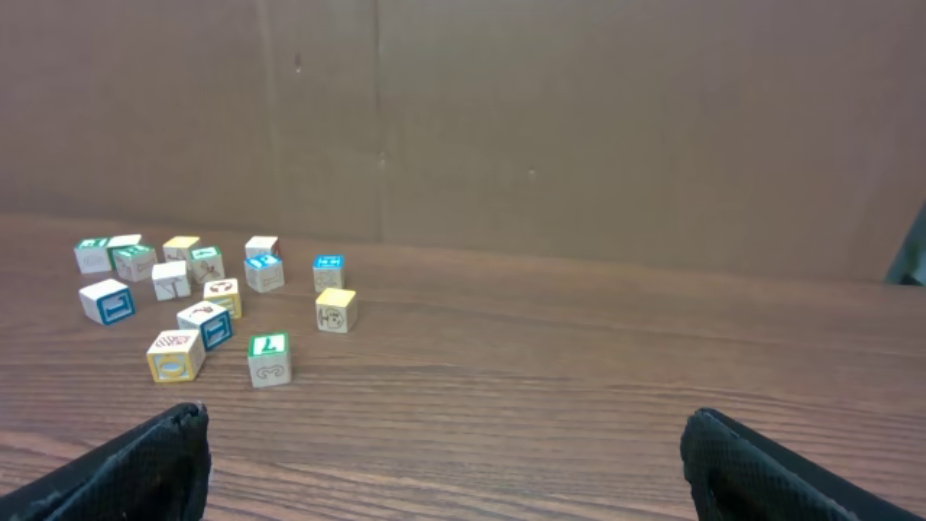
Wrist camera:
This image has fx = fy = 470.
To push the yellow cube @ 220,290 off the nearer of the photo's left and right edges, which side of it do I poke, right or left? Right
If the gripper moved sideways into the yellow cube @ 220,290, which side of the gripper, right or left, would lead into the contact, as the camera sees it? Left
